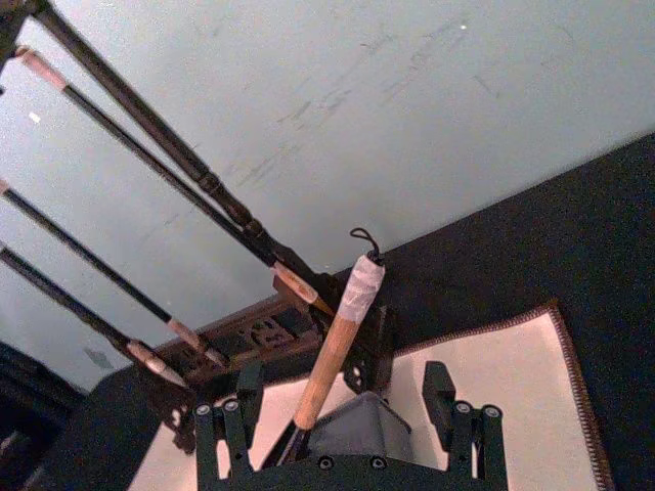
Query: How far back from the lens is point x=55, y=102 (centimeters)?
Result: 43.8
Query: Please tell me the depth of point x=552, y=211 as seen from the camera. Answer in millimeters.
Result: 330
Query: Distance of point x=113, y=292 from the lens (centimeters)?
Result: 66.2
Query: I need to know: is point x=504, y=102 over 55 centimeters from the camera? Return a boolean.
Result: False
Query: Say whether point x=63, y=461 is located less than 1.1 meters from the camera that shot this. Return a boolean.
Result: True
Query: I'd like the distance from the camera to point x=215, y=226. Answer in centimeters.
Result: 50.7
